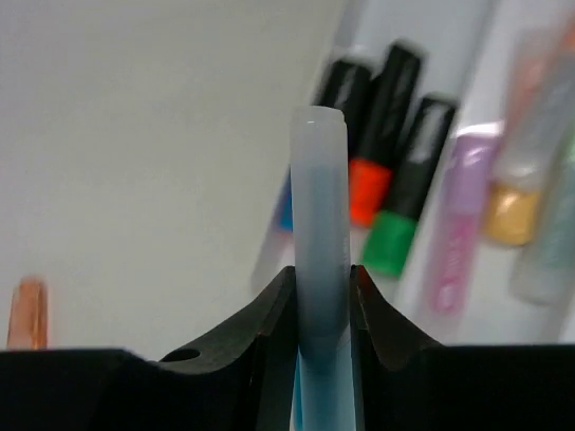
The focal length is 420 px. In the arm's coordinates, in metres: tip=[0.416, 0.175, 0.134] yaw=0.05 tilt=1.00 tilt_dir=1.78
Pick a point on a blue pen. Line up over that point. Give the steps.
Blue pen: pixel (319, 230)
Where the gripper would land: (325, 275)
Gap right in the picture ≈ 0.004 m
Gap up in the picture ≈ 0.014 m
Picture right, in the arm's axes = (cos(yaw), sin(yaw)) = (cos(0.05), sin(0.05)) = (0.999, 0.050)
Picture up, in the arm's axes = (-sin(yaw), cos(yaw)) = (-0.050, 0.999)
Move = gap right × picture right + gap up × picture up = 0.004 × (0.999, 0.050) + 0.014 × (-0.050, 0.999) = (0.003, 0.014) m
New position = tip + move = (0.416, 0.175) + (0.003, 0.014) = (0.419, 0.189) m
Length of the move = √(0.003² + 0.014²) = 0.014 m
Lined up to begin with (within 0.02 m)? 0.014 < 0.02, so yes
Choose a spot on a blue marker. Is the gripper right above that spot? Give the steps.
Blue marker: pixel (319, 208)
Where the gripper would land: (325, 275)
Gap right in the picture ≈ 0.004 m
Gap up in the picture ≈ 0.021 m
Picture right, in the arm's axes = (cos(yaw), sin(yaw)) = (cos(0.05), sin(0.05)) = (0.999, 0.050)
Picture up, in the arm's axes = (-sin(yaw), cos(yaw)) = (-0.050, 0.999)
Move = gap right × picture right + gap up × picture up = 0.004 × (0.999, 0.050) + 0.021 × (-0.050, 0.999) = (0.003, 0.021) m
New position = tip + move = (0.416, 0.175) + (0.003, 0.021) = (0.419, 0.196) m
Length of the move = √(0.003² + 0.021²) = 0.021 m
Lined up (within 0.02 m)? 0.021 ≥ 0.02, so no
